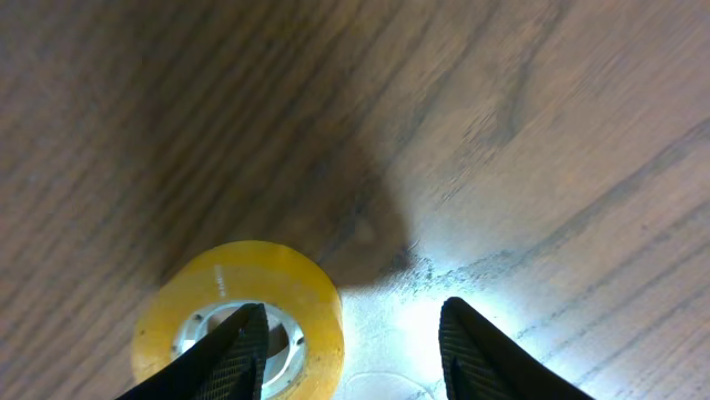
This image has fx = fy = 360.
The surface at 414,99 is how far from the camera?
Estimated at 10.3 cm.

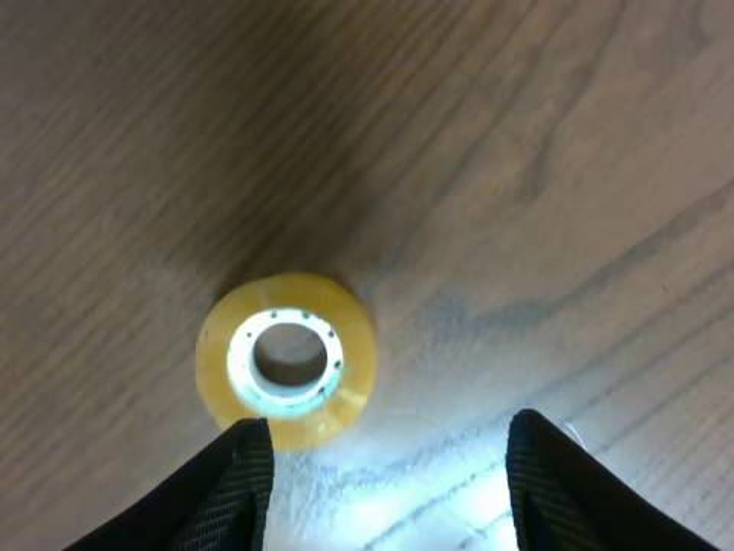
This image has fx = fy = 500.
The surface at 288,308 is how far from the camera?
Estimated at 15.5 cm.

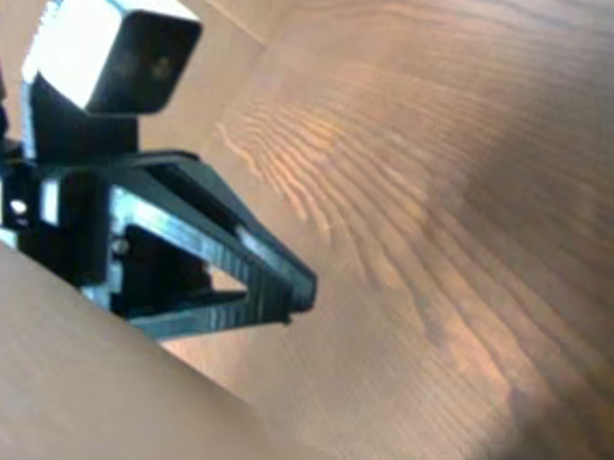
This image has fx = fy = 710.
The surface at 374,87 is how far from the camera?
Estimated at 59.8 cm.

